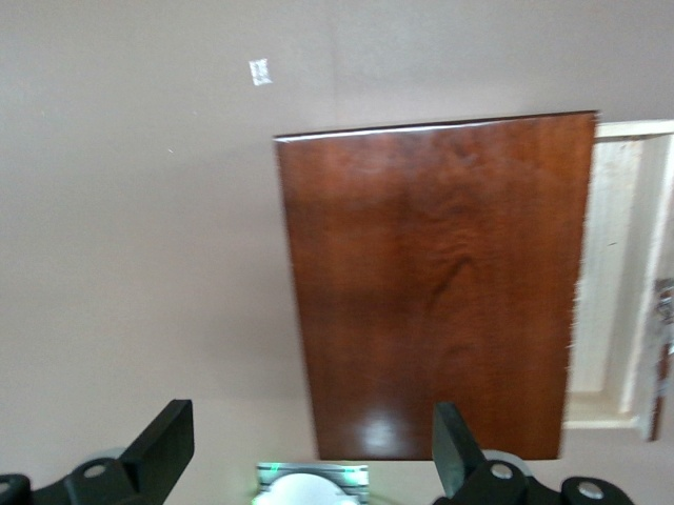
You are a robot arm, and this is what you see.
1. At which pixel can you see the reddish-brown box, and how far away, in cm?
<431, 285>, 37 centimeters
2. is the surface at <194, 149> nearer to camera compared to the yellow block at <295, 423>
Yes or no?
can't see any yellow block
